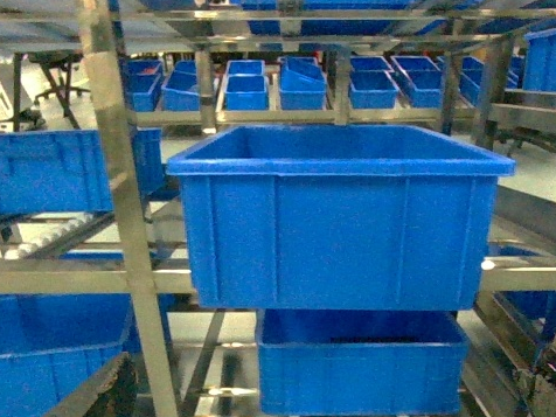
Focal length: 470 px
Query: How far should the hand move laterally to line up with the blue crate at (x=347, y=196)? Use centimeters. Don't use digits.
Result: Right: four centimetres
